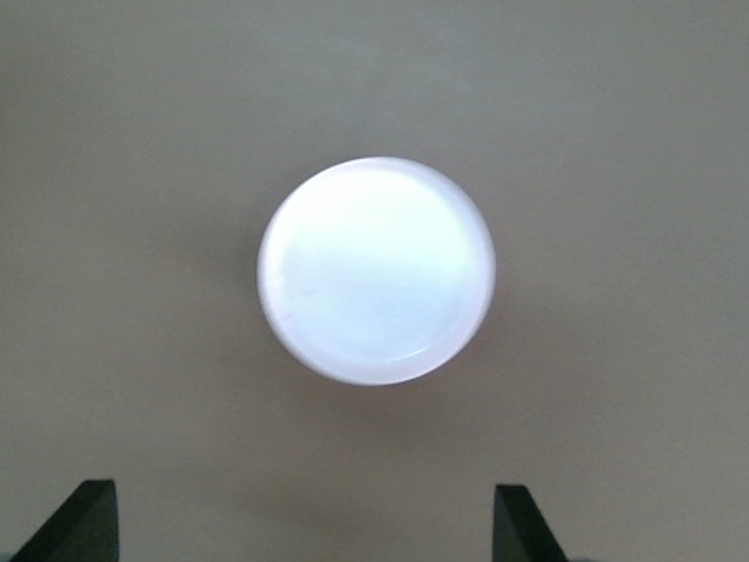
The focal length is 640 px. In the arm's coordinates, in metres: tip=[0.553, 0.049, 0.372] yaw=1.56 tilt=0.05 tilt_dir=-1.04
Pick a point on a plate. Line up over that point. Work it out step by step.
Plate: pixel (376, 273)
Spot straight below the gripper: (355, 276)
Offset right in the image ≈ 0.017 m
Offset up in the image ≈ 0.002 m
Image right, in the arm's axes = (cos(yaw), sin(yaw)) = (cos(1.56), sin(1.56)) = (0.011, 1.000)
Image up, in the arm's axes = (-sin(yaw), cos(yaw)) = (-1.000, 0.011)
Move = offset right × image right + offset up × image up = 0.017 × (0.011, 1.000) + 0.002 × (-1.000, 0.011) = (-0.002, 0.017) m
Goal = tip + move = (0.553, 0.049) + (-0.002, 0.017) = (0.551, 0.066) m
Distance to move = √((-0.002)² + 0.017²) = 0.017 m
Lined up already (within 0.02 m)? 0.017 < 0.02, so yes
